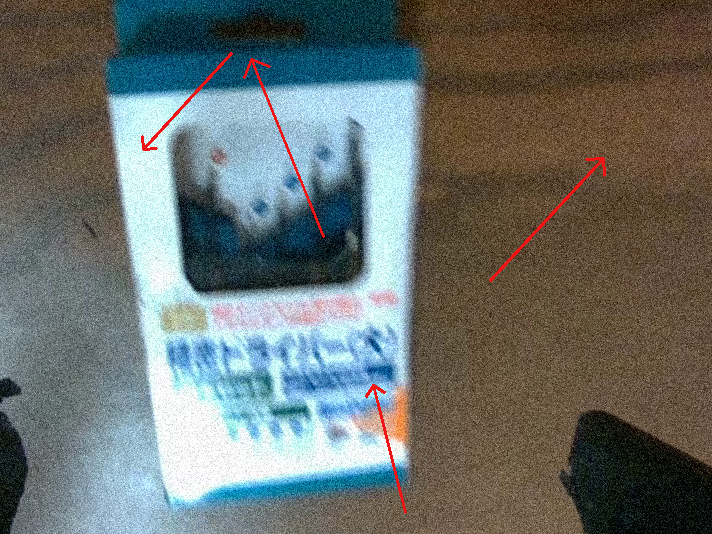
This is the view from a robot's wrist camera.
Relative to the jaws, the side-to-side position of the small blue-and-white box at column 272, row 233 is 5 mm left.
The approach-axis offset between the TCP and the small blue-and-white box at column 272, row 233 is 70 mm.
